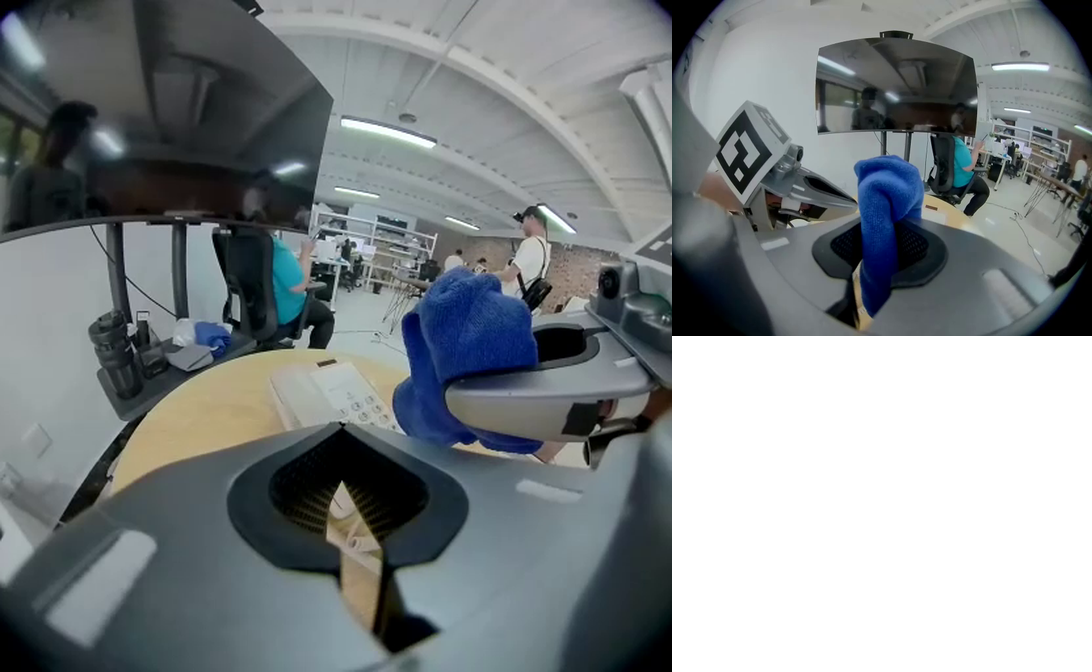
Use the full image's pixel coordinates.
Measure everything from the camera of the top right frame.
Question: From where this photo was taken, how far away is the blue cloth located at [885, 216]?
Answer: The depth is 2.9 in.

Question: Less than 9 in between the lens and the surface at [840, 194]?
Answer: Yes

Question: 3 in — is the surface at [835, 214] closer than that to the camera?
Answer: No

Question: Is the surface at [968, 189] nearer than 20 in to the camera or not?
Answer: No

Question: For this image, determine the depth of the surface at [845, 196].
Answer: 6.0 in or so.

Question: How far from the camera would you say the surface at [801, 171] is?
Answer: Estimated at 4.7 in.

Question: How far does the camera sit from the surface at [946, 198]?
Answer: About 46.3 in from the camera.

